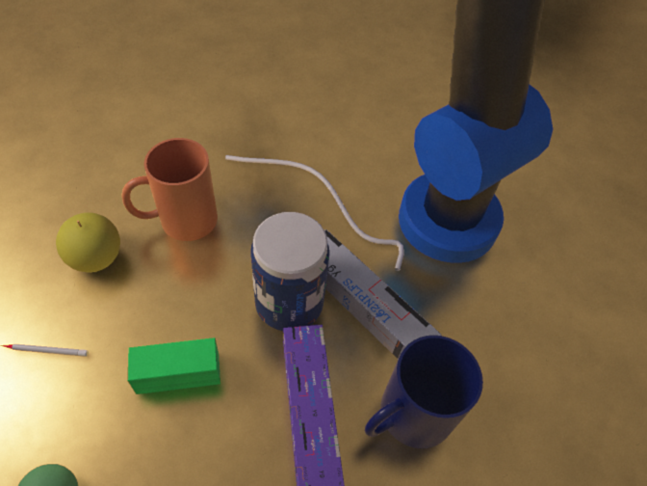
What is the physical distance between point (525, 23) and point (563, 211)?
0.36 meters

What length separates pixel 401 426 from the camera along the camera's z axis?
581 millimetres

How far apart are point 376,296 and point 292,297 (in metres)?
0.12

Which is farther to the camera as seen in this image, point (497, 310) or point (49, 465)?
point (497, 310)

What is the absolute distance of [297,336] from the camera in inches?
24.77

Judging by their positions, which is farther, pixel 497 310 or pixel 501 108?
pixel 497 310

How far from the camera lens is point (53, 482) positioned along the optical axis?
1.699 ft

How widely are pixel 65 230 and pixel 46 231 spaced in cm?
9.6

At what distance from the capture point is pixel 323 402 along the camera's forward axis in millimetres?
589

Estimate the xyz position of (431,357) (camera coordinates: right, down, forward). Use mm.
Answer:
(115, 122, 605)

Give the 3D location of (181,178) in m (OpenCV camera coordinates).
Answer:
(-0.189, -0.085, 0.745)

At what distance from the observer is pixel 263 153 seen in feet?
2.74

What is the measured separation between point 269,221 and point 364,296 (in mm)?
150

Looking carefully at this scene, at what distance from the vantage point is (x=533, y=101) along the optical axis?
0.62 m

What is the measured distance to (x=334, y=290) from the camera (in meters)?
0.69

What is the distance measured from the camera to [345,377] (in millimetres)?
649

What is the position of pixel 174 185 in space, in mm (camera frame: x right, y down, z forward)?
(-172, -66, 647)

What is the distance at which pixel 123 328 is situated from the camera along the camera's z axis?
0.67 meters

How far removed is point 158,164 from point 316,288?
0.863ft

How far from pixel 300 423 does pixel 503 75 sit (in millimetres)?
399
